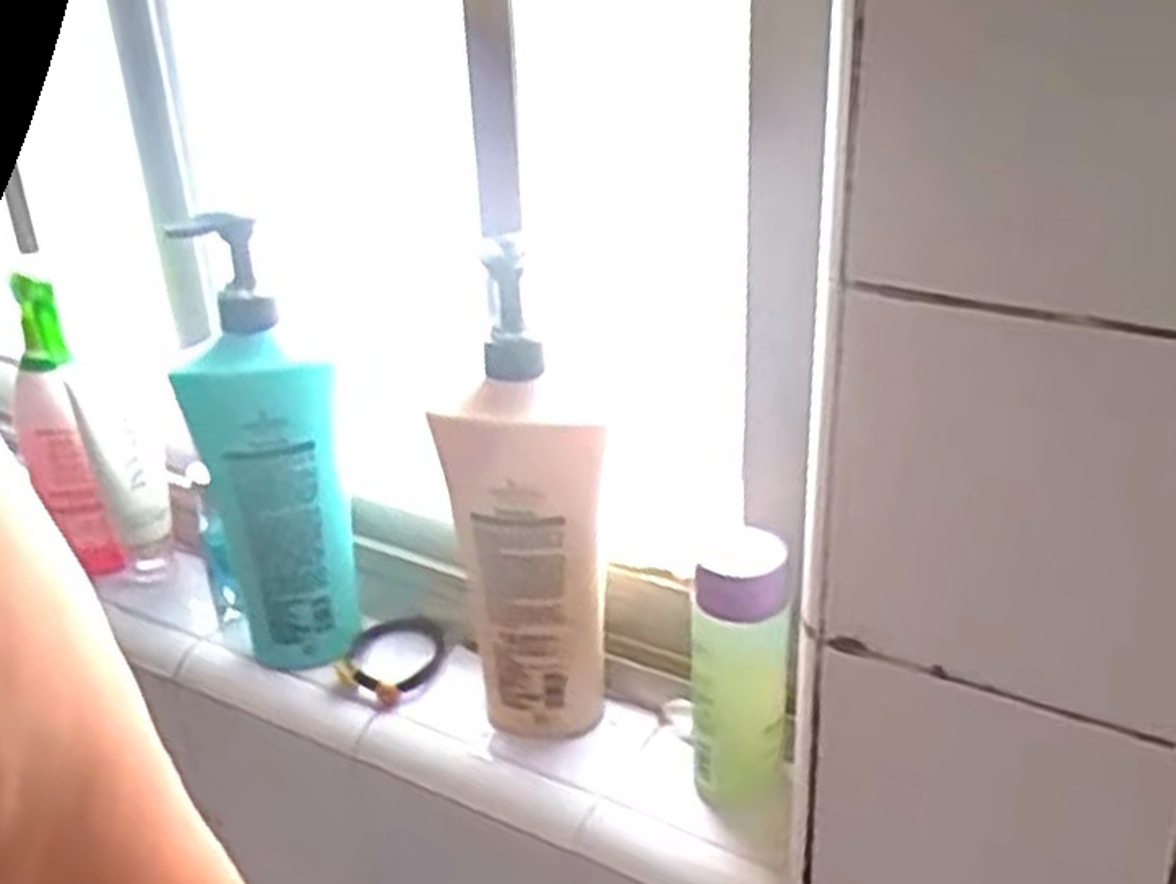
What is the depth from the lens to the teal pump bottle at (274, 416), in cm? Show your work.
Opposite edges: (203, 213), (340, 658)
Actual span across the line of sight ≈ 27.2 cm
Span in pixels = √((340 − 203)² + (658 − 213)²) = 466 px
Focal length ≈ 1200 px
Depth = focal length × actual span / span in pixels = 1200 × 27.2 / 466 = 70.0 cm
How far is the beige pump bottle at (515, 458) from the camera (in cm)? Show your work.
Opposite edges: (487, 238), (588, 733)
Actual span across the line of sight ≈ 26.5 cm
Span in pixels = √((588 − 487)² + (733 − 238)²) = 505 px
Depth = focal length × actual span / span in pixels = 1200 × 26.5 / 505 = 63.0 cm
